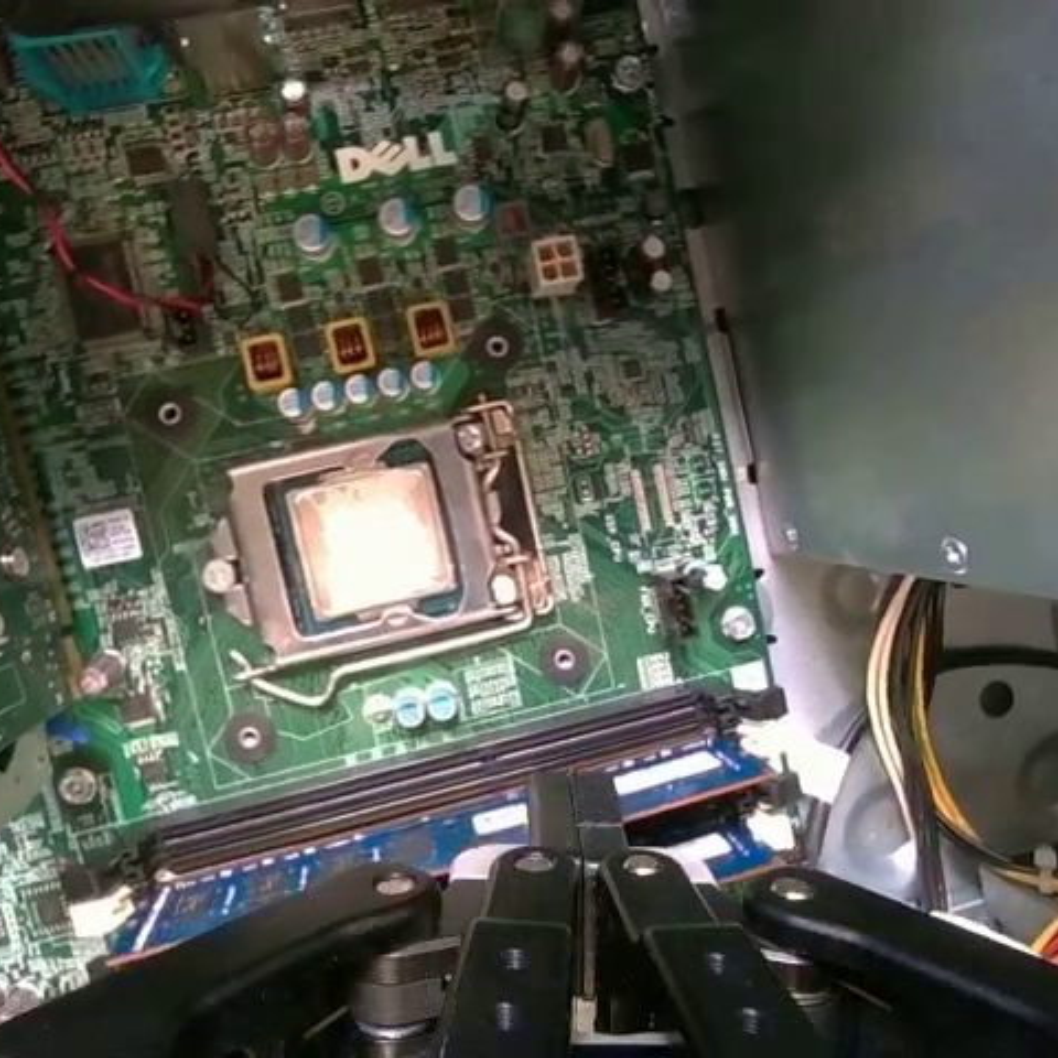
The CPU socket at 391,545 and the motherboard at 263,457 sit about 35 mm from each other.
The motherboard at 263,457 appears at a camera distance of 195 mm.
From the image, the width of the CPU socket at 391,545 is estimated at 51 mm.
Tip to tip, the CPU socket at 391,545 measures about 73 mm.
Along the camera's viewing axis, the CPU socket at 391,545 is 195 mm out.
